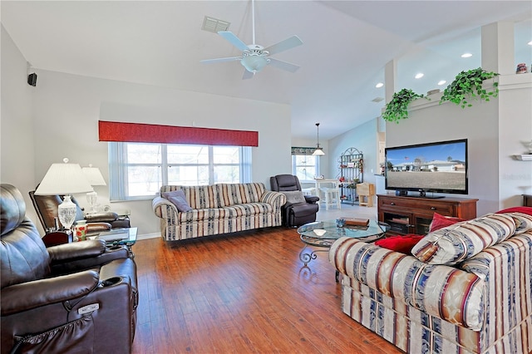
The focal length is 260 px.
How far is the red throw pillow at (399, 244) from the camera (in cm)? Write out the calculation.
Endpoints: (374, 242), (418, 242)
Actual size ≈ 30.5 cm
Apparent size = 418 − 374 = 44 px
Depth = focal length × actual size ÷ apparent size = 260 × 30.5 ÷ 44 = 180.2 cm
